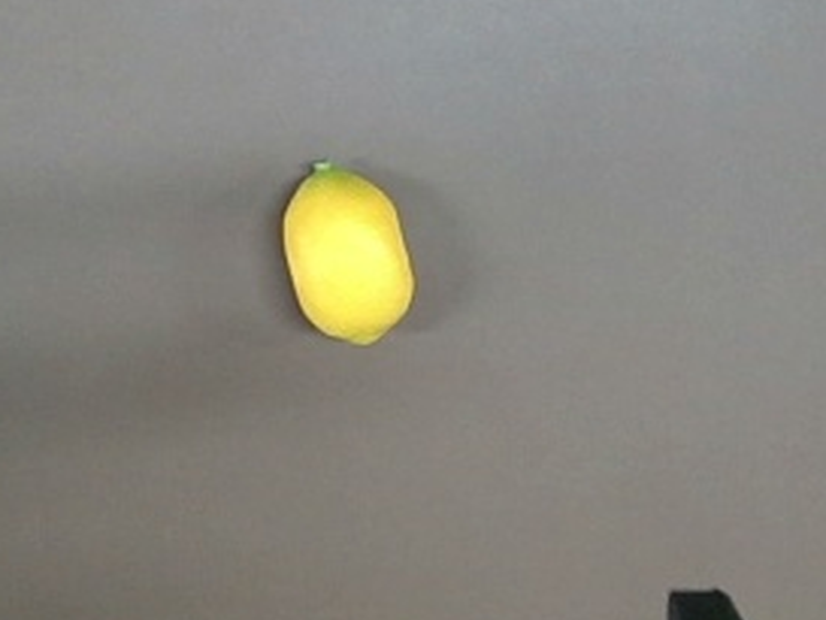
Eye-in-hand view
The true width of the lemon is 6.1 centimeters.
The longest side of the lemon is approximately 9.1 centimeters.
